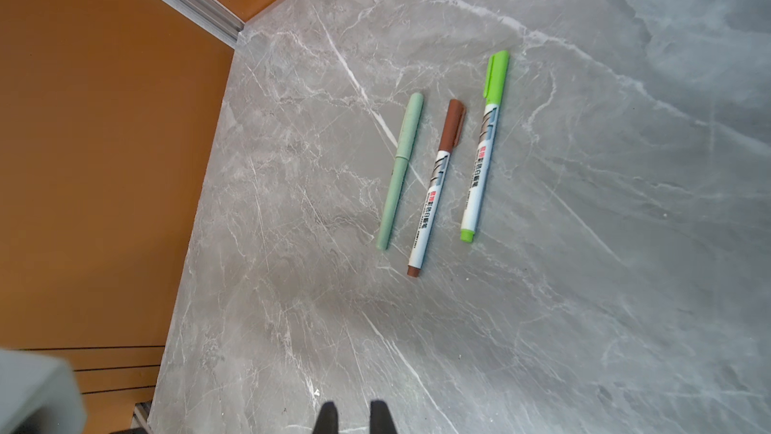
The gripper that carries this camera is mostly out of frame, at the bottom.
TCP correction for the bright green cap @ (498, 59): Right by 10.8 cm, then up by 8.9 cm
forward reach from the gripper tips to the bright green cap @ (498, 59): 21.7 cm
